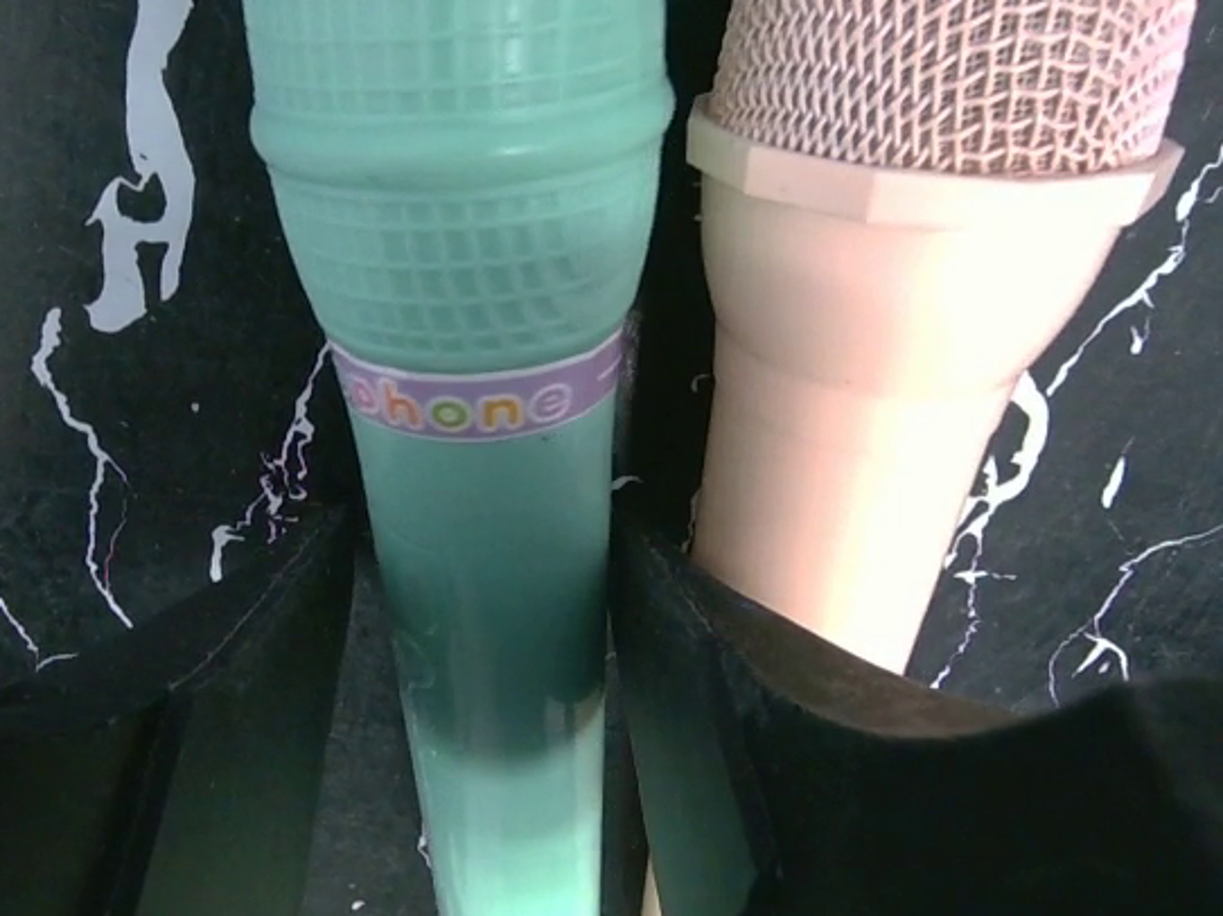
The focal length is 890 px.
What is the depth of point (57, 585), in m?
0.153
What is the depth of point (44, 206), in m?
0.123
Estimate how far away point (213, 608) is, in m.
0.099
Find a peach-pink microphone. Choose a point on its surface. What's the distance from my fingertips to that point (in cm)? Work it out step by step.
Where the fingertips would meet: at (477, 533), depth ≈ 14.9 cm
Peach-pink microphone: at (924, 141), depth ≈ 7.9 cm
Ahead = object depth − fingertip depth = 7.9 − 14.9 = -7.0 cm
Right of the fingertips ≈ 4.1 cm
Down from the fingertips ≈ -4.4 cm
Total distance = √(ahead² + right² + down²) = √((-7.0)² + 4.1² + (-4.4)²) = 9.2 cm
